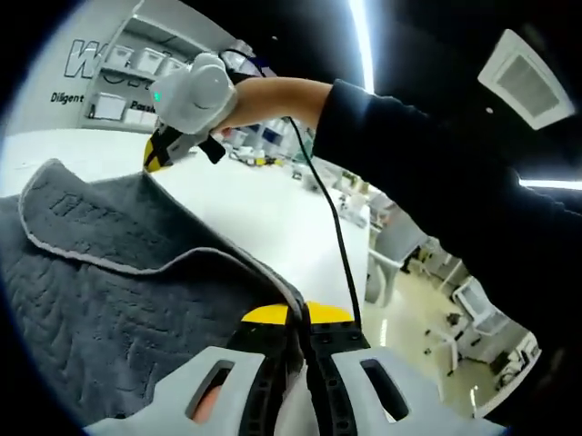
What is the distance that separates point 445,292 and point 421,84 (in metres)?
3.742

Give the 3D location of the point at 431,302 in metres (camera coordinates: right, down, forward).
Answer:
(2.012, 1.247, 2.094)

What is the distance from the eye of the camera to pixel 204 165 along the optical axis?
0.571m

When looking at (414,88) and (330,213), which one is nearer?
(330,213)

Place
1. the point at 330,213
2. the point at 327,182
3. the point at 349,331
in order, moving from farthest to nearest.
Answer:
the point at 327,182 → the point at 330,213 → the point at 349,331

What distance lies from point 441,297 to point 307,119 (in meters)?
3.656

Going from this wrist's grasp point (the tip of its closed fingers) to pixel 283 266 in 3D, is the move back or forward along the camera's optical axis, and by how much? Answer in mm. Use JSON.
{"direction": "forward", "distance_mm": 116}

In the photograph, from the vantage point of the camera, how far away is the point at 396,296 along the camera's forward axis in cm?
197.1

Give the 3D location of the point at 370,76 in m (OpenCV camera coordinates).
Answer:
(1.171, -2.164, 2.201)

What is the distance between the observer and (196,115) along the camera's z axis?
0.453 feet

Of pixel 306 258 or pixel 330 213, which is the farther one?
pixel 330 213

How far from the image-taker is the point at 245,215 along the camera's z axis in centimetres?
34.0

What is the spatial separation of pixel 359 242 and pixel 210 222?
36.0cm

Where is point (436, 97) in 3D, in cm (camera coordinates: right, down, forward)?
(242.2, -205.4, 212.6)

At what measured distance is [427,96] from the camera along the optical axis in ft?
7.383

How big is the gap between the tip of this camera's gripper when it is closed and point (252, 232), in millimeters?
180

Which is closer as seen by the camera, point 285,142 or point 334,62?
point 334,62

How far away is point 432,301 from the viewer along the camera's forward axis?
216.1cm

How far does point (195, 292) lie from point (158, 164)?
19.8cm

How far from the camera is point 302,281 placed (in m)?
0.227

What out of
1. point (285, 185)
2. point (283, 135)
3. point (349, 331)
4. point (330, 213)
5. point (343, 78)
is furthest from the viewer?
point (283, 135)

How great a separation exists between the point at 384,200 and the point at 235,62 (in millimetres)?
3365

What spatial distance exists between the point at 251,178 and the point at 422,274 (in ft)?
12.664

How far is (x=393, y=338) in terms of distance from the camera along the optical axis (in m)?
1.239

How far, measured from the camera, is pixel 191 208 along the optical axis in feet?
0.903

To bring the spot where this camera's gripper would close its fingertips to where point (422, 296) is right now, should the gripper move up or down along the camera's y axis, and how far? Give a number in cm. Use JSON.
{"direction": "down", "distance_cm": 109.9}

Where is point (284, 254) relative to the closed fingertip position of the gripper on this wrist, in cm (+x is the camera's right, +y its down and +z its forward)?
(-1.1, 0.1, 14.4)
